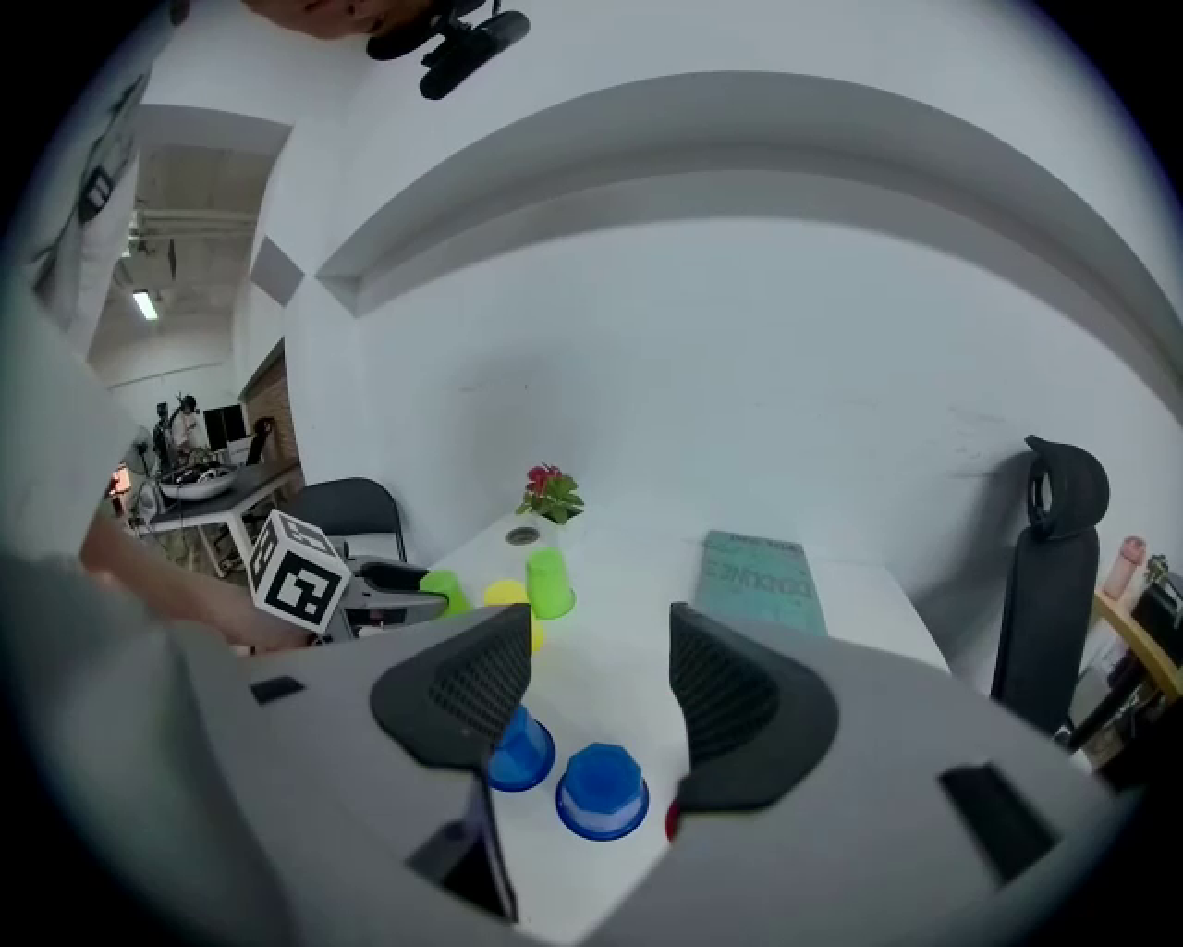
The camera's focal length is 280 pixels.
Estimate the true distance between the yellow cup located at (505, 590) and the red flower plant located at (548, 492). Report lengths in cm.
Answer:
19.8 centimeters
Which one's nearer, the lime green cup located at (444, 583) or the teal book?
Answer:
The lime green cup
